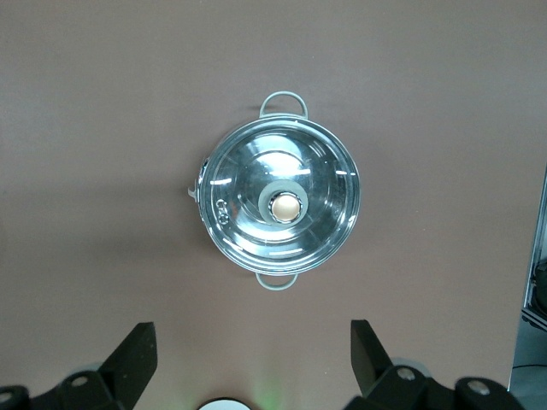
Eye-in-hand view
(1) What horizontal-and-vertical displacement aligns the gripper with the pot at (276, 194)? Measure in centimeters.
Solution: Right 1.5 cm / up 4.3 cm.
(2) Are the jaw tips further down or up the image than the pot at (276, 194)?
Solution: Down.
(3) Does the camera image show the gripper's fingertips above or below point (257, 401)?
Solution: Above.
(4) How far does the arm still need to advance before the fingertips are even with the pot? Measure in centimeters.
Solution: 29.2 cm.
